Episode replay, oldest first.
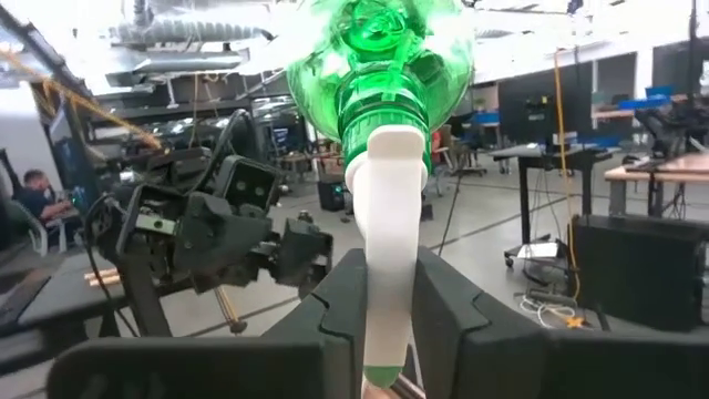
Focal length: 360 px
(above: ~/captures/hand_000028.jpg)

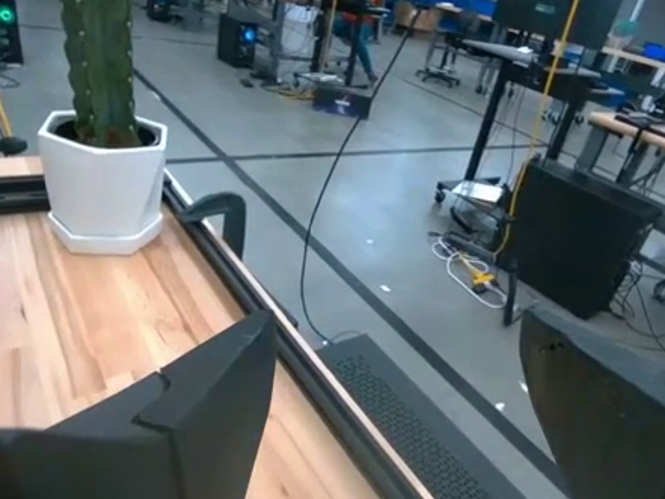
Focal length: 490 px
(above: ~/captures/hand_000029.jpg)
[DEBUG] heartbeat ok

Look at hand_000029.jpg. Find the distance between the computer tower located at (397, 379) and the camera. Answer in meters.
0.74 metres

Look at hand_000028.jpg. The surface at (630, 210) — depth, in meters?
2.49 metres

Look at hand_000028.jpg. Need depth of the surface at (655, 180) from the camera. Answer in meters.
2.07 metres

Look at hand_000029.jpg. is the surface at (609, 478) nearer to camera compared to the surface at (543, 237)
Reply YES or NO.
YES

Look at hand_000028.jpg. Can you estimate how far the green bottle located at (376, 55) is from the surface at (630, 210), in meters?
3.06 metres

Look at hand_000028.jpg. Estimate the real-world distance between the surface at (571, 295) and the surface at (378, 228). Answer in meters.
2.76 metres

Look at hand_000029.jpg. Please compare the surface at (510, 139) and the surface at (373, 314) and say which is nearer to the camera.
the surface at (373, 314)

